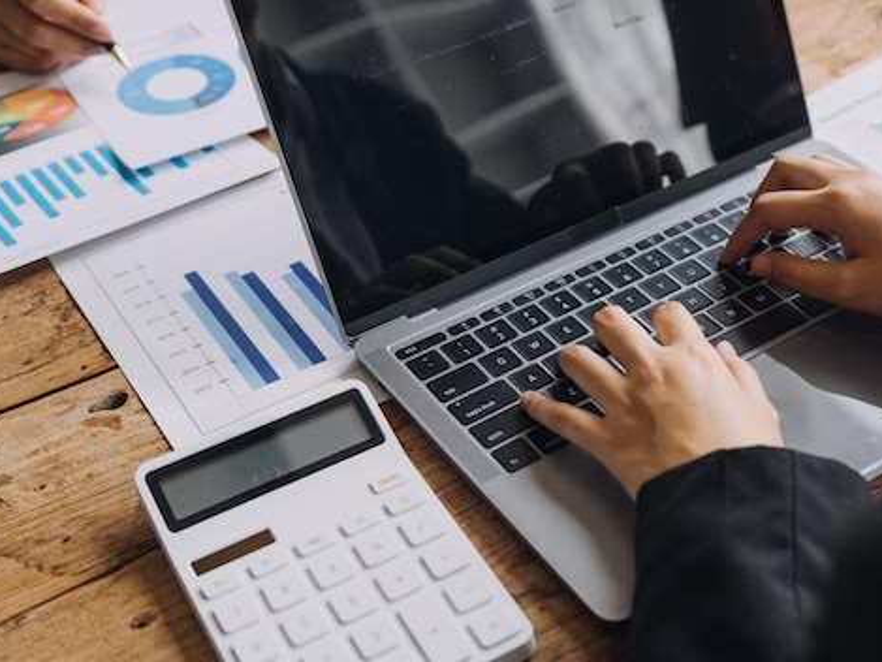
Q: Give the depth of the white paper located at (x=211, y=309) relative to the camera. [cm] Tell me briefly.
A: I'd say 105.7 centimetres.
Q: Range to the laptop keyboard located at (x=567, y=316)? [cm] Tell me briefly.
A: It's roughly 101.9 centimetres from the lens.
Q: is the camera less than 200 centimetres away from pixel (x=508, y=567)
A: Yes
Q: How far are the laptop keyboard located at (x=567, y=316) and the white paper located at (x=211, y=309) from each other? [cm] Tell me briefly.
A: Just about 19.0 centimetres.
